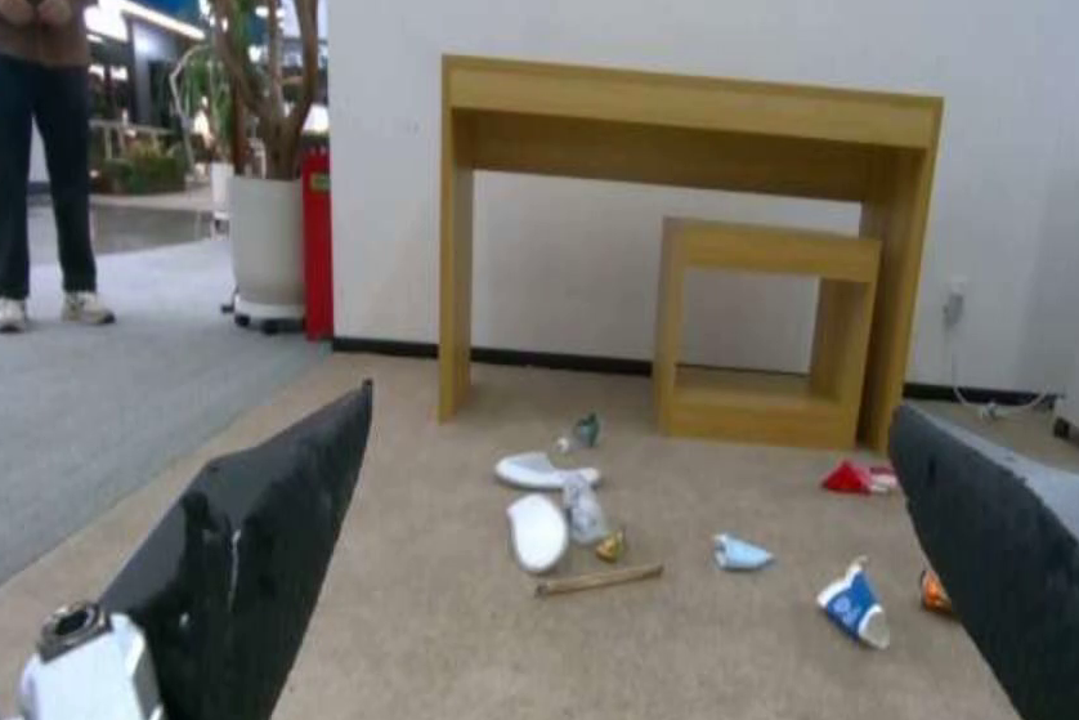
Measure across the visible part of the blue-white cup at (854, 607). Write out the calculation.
Real span ≈ 8.5 cm
Edge pixels: (828, 616), (879, 600)
Span in pixels = √((879 - 828)² + (616 - 600)²) = 53 px
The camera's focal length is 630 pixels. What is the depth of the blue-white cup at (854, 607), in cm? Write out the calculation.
Distance = focal length × real span / span in pixels = 630 × 8.5 / 53 = 101.0 cm
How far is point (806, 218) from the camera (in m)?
2.330
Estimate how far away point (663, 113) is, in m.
1.649
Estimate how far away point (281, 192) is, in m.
2.412
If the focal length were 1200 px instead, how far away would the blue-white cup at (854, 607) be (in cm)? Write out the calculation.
Distance = focal length × real span / span in pixels = 1200 × 8.5 / 53 = 192.5 cm
